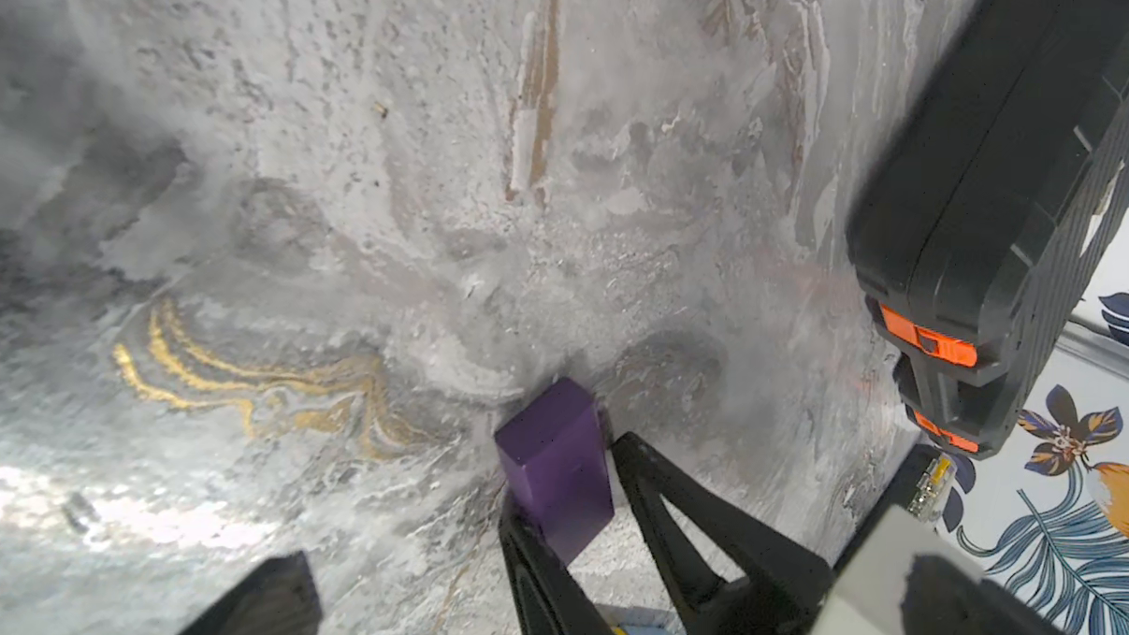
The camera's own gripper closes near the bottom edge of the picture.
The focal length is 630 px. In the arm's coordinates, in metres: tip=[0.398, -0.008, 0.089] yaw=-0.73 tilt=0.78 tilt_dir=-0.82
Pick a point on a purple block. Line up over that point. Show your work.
Purple block: at (554, 462)
Going straight down, the gripper lands at: (368, 348)
Gap right in the picture: about 0.039 m
Gap up in the picture: about -0.055 m
Picture right, in the arm's axes = (cos(yaw), sin(yaw)) = (cos(-0.73), sin(-0.73)) = (0.745, -0.667)
Picture up, in the arm's axes = (-sin(yaw), cos(yaw)) = (0.667, 0.745)
Move = gap right * picture right + gap up * picture up = 0.039 * (0.745, -0.667) + (-0.055) * (0.667, 0.745) = (-0.008, -0.067) m
Goal = tip + move = (0.398, -0.008) + (-0.008, -0.067) = (0.390, -0.075) m
Length of the move = sqrt((-0.008)^2 + (-0.067)^2) = 0.067 m
Lined up before moving (within 0.02 m)? 0.067 >= 0.02, so no
